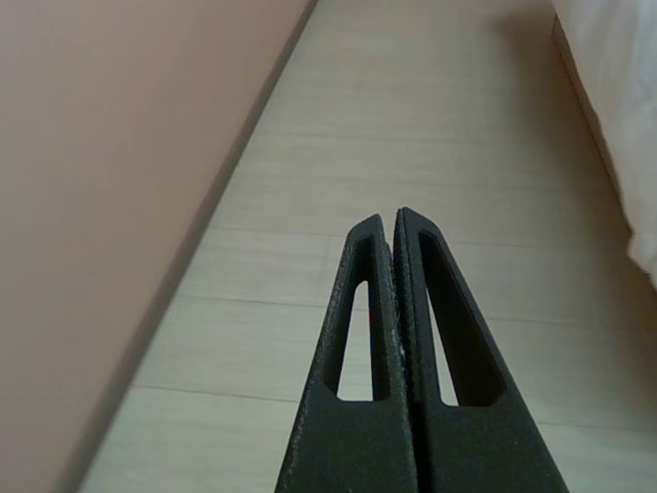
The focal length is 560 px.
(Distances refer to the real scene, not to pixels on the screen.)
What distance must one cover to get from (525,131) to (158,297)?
0.956m

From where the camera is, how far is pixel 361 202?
1.191 metres

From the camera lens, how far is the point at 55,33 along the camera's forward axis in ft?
2.194

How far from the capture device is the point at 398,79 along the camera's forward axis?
5.336 ft

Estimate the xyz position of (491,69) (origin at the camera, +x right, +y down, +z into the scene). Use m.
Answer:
(0.482, -0.519, 1.634)

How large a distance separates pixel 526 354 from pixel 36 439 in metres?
0.700

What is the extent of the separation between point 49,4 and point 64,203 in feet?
0.764

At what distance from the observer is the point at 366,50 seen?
178.5 cm

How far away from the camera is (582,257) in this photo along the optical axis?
3.393 ft

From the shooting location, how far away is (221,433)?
0.808m

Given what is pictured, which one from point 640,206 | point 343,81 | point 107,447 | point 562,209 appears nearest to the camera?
point 640,206

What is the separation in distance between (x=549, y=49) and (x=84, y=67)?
1461 mm

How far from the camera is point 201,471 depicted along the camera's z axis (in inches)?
30.11

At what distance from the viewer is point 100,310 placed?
797 mm

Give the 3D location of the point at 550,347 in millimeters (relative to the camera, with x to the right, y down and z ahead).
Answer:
(358, 163, 882)

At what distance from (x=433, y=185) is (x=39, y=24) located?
0.819m

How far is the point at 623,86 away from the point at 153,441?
79.1 centimetres

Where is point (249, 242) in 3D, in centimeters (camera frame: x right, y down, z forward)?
(-15.5, -0.7, 111.4)

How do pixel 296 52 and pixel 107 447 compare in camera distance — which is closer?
pixel 107 447

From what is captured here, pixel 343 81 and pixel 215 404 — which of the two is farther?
pixel 343 81

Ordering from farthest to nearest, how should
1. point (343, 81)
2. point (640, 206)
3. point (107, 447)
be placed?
point (343, 81)
point (107, 447)
point (640, 206)

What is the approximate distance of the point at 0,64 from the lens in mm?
584
